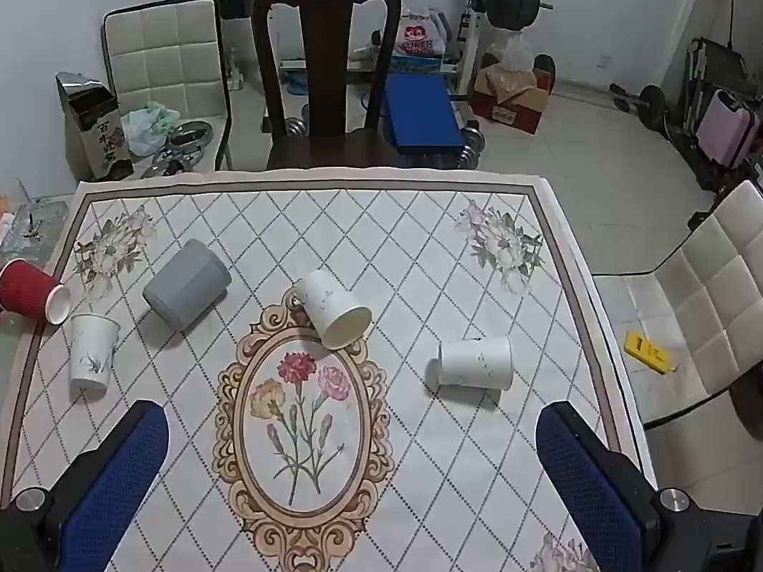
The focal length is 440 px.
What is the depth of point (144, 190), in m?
0.736
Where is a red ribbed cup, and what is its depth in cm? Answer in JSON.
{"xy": [34, 291], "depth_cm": 52.3}
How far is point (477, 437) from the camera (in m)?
0.508
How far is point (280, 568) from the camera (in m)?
0.407
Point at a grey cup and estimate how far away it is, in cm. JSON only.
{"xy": [188, 284], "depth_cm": 54.1}
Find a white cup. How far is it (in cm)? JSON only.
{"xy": [334, 309], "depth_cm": 53.1}
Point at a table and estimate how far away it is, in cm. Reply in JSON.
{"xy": [499, 508], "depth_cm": 45.4}
